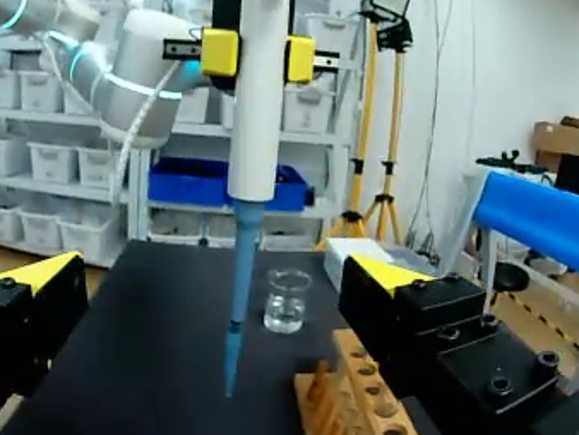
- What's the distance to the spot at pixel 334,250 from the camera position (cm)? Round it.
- 71 centimeters
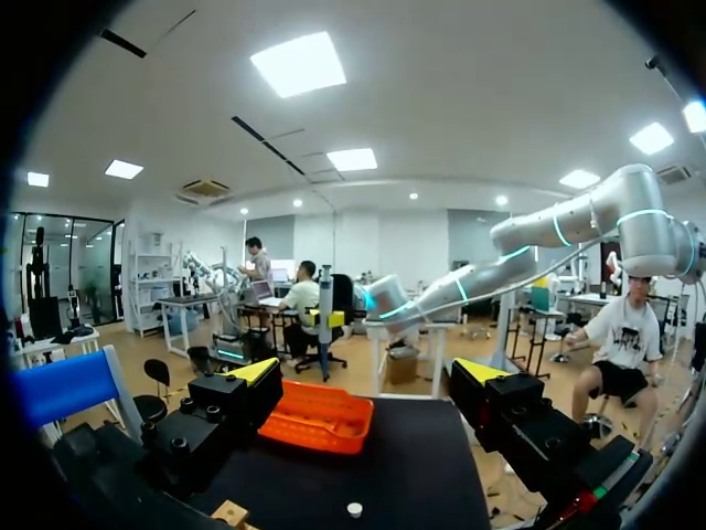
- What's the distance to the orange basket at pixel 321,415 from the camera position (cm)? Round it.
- 52 centimeters
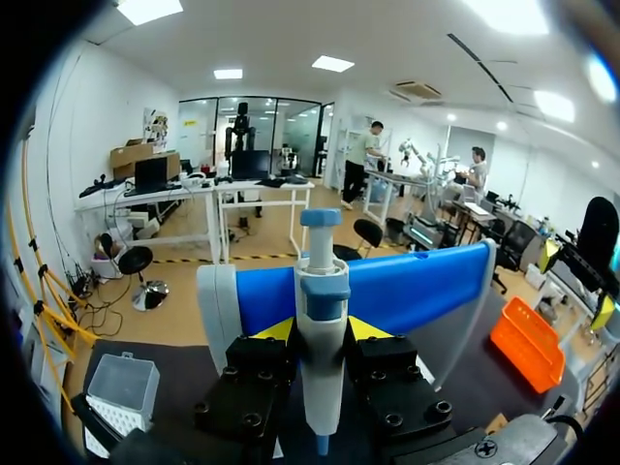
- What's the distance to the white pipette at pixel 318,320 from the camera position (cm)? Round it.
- 9 centimeters
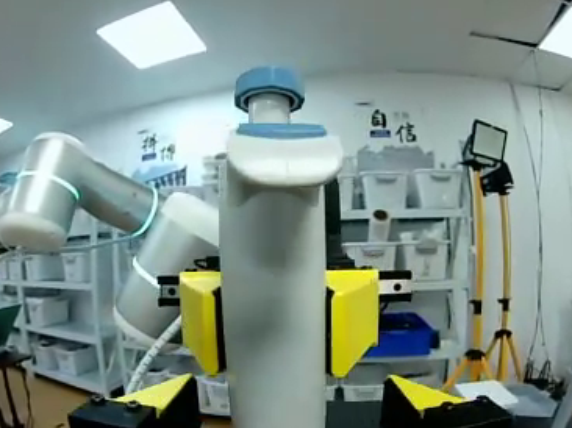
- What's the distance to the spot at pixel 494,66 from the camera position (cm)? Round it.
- 214 centimeters
